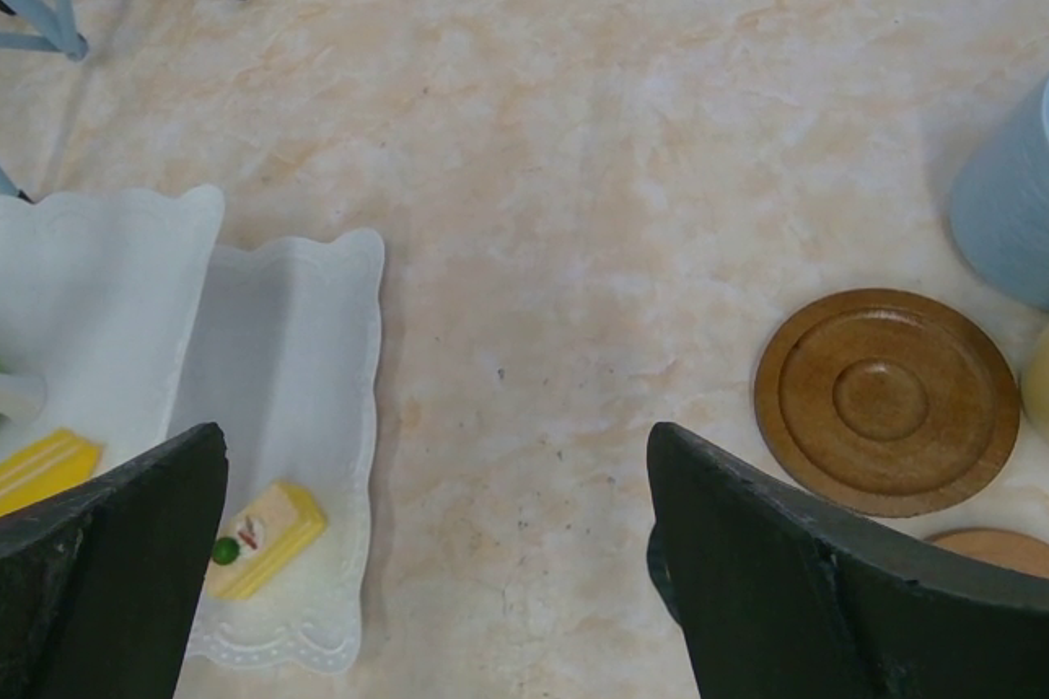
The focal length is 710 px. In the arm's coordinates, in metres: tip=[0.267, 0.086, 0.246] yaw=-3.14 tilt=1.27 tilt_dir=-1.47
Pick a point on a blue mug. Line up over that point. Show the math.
Blue mug: at (1046, 201)
Going straight down, the gripper lands at: (577, 545)
Gap right in the picture: about 0.207 m
Gap up in the picture: about 0.124 m
Picture right, in the arm's axes = (cos(yaw), sin(yaw)) = (cos(-3.14), sin(-3.14)) = (-1.000, -0.002)
Picture up, in the arm's axes = (-sin(yaw), cos(yaw)) = (0.002, -1.000)
Move = gap right * picture right + gap up * picture up = 0.207 * (-1.000, -0.002) + 0.124 * (0.002, -1.000) = (-0.207, -0.124) m
Goal = tip + move = (0.267, 0.086) + (-0.207, -0.124) = (0.060, -0.038) m
Length of the move = sqrt((-0.207)^2 + (-0.124)^2) = 0.241 m
Lined up already (within 0.02 m)? 0.241 >= 0.02, so no
